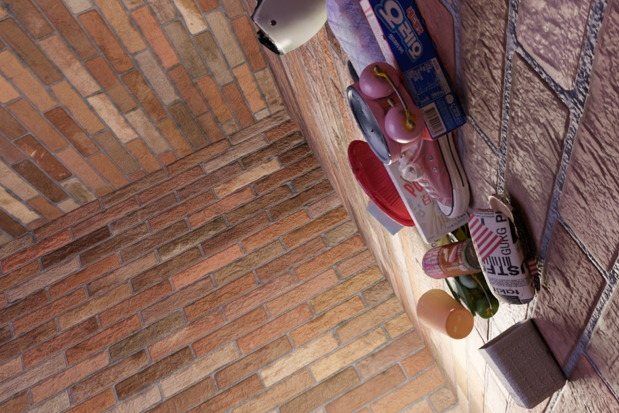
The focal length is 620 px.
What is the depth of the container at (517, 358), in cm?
100.3
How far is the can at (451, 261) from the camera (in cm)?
106.5
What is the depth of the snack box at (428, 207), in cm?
104.0
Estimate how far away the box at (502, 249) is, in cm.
83.0
